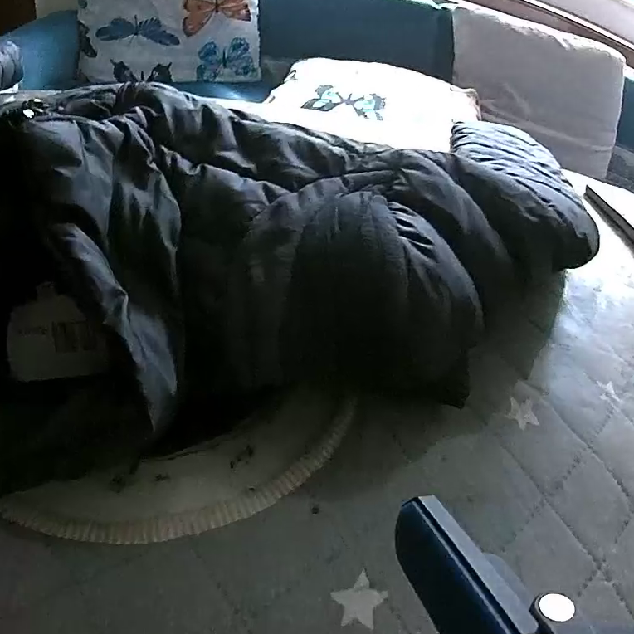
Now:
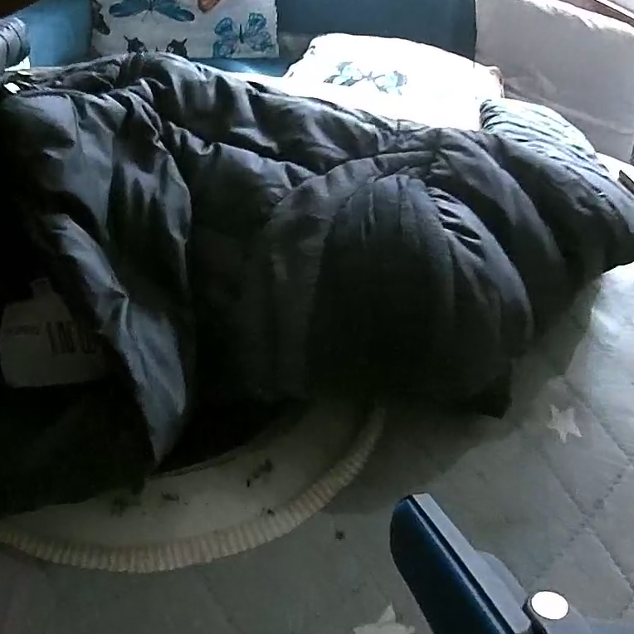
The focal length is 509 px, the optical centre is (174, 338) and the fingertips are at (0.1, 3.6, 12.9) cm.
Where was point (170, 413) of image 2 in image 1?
[166, 399]
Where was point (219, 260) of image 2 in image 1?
[206, 265]
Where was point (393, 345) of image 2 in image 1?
[357, 337]
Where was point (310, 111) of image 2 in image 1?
[285, 136]
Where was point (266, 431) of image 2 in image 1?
[248, 420]
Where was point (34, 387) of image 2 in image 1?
[40, 380]
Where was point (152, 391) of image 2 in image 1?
[151, 376]
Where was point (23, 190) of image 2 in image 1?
[39, 202]
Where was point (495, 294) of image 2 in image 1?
[444, 290]
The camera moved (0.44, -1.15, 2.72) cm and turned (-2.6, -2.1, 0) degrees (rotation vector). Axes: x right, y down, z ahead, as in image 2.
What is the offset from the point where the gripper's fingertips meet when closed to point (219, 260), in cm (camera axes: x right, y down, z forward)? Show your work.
Same point in image 1: (206, 265)
Lens distortion: small
Corrected for the turn = (206, 265) rotated by (2.6, 2.1, 0) degrees = (225, 241)
Shift in y = 241 − 260 = -19 px
Pixels from centre = 241 − 338 = -97 px
Depth = (focal length × move down − pixels from centre × move ahead) / shift = (509 × (-1.15) − (-97) × 2.72) / (-19) = (-585.35 − (-263.84)) / (-19) = -321.51 / (-19) = 16.9 cm
Right of the camera = (x − centre x) × depth / focal length = (219 − 174) × 16.9 / 509 = 1.5 cm
Down from the camera = (y − centre y) × depth / focal length = (260 − 338) × 16.9 / 509 = -2.6 cm
Offset = (right, down, depth) − fingertips = (1.5, -2.6, 16.9) − (0.1, 3.6, 12.9) = (1.4, -6.2, 4.0) cm
Would the fingertips close on that exact spot? no
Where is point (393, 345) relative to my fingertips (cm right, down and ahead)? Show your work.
Same point in image 1: (357, 337)
Lens distortion: noticeable, but triangulation still works here
Corrected for the turn = (357, 337) rotated by (2.6, 2.1, 0) degrees = (379, 314)
Shift in y = 314 − 345 = -31 px
Pixels from centre = 314 − 338 = -24 px
Depth = (focal length × move down − pixels from centre × move ahead) / shift = (509 × (-1.15) − (-24) × 2.72) / (-31) = (-585.35 − (-65.28)) / (-31) = -520.07 / (-31) = 16.8 cm
Right of the camera ≈ 7.8 cm
Down from the camera ≈ 0.2 cm
Offset = (right, down, depth) − fingertips = (7.8, 0.2, 16.8) − (0.1, 3.6, 12.9) = (7.7, -3.4, 3.9) cm
Would the fingertips close on that exact spot? no
